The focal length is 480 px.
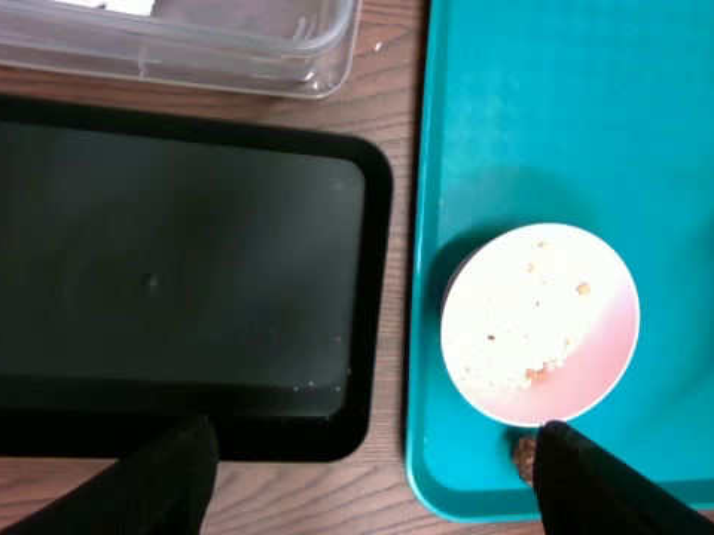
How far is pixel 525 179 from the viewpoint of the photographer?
0.307 m

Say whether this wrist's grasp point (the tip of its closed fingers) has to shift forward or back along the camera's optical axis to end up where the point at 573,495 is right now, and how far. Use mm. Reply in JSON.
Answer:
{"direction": "back", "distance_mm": 19}

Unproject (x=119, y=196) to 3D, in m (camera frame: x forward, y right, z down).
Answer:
(0.282, -0.136, -0.041)

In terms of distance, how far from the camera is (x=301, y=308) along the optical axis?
0.993ft

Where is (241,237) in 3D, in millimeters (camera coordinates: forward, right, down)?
(293, -69, -18)

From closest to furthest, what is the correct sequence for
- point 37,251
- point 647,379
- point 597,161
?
point 37,251 < point 597,161 < point 647,379

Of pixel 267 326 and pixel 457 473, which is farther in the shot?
pixel 457 473

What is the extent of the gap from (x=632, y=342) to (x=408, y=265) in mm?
145

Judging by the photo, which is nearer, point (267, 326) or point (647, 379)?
point (267, 326)

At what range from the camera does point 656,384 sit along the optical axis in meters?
0.339

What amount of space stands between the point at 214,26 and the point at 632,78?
0.858 ft

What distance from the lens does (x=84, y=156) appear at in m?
0.277

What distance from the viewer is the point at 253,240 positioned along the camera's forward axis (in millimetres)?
294

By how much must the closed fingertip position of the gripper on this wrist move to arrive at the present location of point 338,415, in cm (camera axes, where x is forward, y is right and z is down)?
(21.8, -1.5, 6.2)

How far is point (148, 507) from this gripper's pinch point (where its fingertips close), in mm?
42

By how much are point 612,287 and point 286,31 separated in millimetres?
247

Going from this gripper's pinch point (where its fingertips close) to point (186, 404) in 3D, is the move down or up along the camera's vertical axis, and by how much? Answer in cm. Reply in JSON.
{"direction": "down", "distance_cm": 5.2}

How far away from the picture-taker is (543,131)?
303 millimetres

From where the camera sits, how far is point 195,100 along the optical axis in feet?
0.925

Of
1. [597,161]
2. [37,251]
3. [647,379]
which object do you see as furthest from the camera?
[647,379]

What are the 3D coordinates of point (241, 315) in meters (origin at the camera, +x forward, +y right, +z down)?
(0.300, -0.070, 0.030)

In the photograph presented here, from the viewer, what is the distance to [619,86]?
30.5 cm

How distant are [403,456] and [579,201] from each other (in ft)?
0.684

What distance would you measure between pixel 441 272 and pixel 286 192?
109 mm

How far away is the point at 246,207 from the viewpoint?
29.0 centimetres

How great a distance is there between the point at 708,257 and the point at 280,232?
29.8cm

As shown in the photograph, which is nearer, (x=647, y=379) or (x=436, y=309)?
(x=436, y=309)
